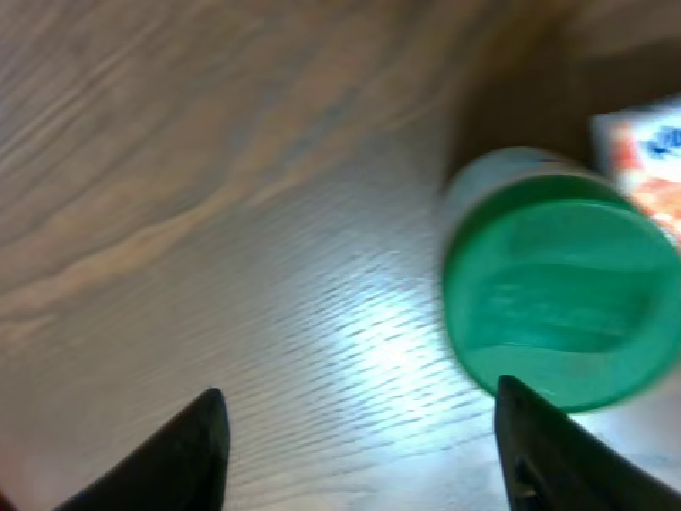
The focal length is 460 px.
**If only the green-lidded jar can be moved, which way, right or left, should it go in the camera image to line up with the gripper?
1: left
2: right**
1

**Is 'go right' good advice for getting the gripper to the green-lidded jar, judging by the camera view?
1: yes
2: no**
1

